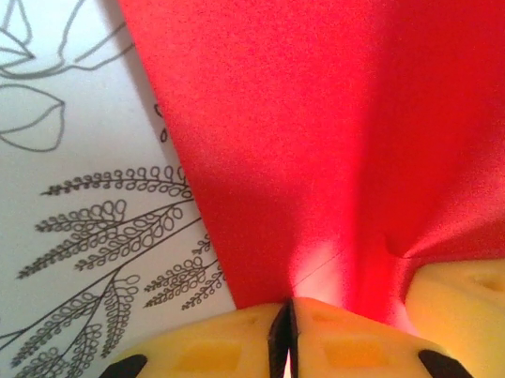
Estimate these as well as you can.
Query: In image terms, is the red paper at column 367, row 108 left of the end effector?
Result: No
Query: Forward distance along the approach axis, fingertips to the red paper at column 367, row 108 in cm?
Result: 0.8
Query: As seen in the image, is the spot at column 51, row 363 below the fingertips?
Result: Yes
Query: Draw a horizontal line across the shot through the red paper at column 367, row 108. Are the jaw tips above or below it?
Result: Below
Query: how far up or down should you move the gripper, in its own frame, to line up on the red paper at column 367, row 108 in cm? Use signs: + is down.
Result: -5.1
